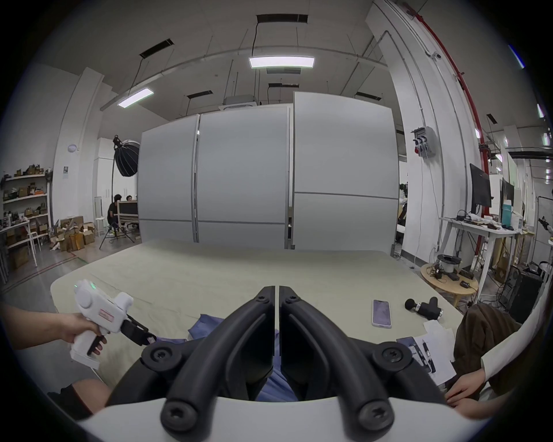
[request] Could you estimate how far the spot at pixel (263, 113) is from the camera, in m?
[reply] That's 1.45m.
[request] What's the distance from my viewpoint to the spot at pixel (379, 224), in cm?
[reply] Somewhere near 154cm.
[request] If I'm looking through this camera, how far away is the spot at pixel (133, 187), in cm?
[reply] Estimated at 493cm.
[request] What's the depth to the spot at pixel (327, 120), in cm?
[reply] Roughly 141cm.
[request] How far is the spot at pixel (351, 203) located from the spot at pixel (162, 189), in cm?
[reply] Roughly 211cm in a straight line.
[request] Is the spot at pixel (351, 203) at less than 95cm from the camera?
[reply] No.
